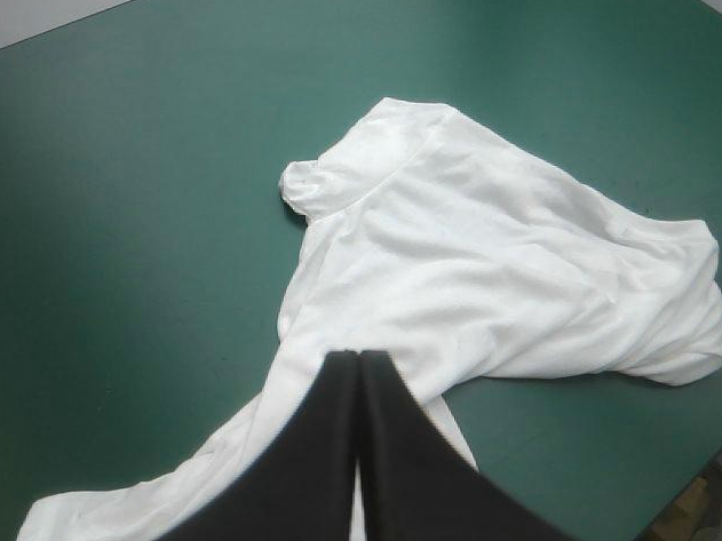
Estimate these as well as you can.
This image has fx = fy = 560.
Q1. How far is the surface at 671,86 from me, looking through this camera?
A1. Roughly 635 millimetres from the viewpoint.

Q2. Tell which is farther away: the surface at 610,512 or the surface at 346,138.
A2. The surface at 346,138 is further away.

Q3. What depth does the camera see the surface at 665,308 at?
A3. It's 471 millimetres away.

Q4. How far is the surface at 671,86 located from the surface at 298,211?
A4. Just about 448 millimetres.

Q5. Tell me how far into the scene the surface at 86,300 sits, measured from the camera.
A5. Close to 481 millimetres.

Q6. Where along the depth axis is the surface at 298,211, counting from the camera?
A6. 523 millimetres.

